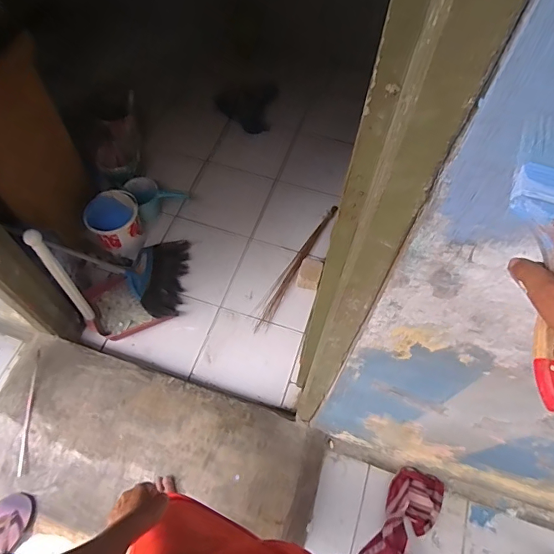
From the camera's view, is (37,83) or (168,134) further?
(168,134)

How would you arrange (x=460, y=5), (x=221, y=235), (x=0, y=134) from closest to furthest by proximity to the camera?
(x=460, y=5) → (x=0, y=134) → (x=221, y=235)

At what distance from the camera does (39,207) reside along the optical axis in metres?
1.410

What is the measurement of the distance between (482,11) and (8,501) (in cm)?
154.3

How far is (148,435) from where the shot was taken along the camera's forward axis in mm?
1287

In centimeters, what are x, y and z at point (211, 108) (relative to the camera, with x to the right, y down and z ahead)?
(-30.3, -78.3, 204.6)

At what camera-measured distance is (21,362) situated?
1417 mm

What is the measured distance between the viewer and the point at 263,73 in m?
2.140

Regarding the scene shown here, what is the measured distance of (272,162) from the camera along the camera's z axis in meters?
2.027

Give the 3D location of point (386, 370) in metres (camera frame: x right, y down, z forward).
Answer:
(0.196, 0.167, 0.784)

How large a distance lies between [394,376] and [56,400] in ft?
3.434

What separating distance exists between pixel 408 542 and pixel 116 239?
1.350 metres

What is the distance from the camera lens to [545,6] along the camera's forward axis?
0.826 feet

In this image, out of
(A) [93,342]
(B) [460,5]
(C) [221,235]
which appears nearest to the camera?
(B) [460,5]

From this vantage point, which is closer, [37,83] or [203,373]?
[37,83]

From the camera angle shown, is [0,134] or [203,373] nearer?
[0,134]

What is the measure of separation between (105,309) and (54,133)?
0.619m

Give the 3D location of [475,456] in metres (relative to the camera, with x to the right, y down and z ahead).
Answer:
(0.481, 0.434, 1.065)

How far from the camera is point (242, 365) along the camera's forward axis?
5.096 feet

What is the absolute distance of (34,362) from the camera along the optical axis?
136.3cm

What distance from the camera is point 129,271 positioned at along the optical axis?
1.606 m

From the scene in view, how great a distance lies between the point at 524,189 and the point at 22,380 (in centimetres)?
147.4

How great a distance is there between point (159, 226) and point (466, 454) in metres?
1.348
